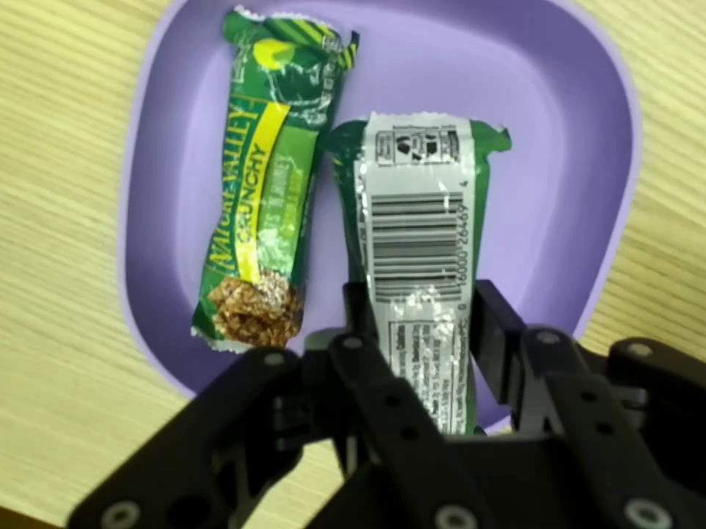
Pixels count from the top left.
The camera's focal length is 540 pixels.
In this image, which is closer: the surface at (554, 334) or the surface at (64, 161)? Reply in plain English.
The nearer one is the surface at (554, 334).
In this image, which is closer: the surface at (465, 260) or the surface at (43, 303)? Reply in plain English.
The nearer one is the surface at (465, 260).
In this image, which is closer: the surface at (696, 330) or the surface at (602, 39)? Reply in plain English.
The nearer one is the surface at (602, 39).
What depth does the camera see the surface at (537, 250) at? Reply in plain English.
Its depth is about 236 mm.
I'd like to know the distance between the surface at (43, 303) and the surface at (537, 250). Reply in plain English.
Estimated: 219 mm.
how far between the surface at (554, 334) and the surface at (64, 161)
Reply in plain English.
About 197 mm apart.
